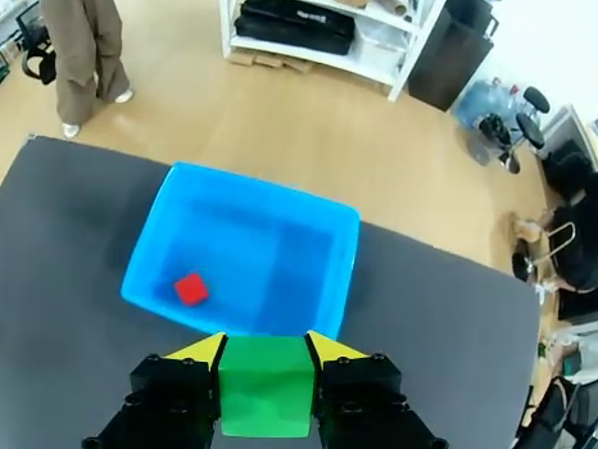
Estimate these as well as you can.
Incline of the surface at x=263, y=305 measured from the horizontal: 1°
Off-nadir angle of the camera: 23°
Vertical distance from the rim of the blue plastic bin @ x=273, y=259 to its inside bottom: 7.0 centimeters
